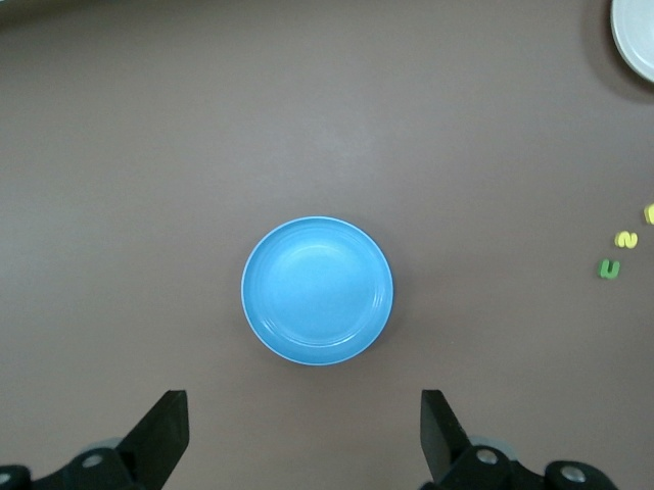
**Question:** Fingertips to the blue plate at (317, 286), what's the distance?
**Answer:** 367 mm

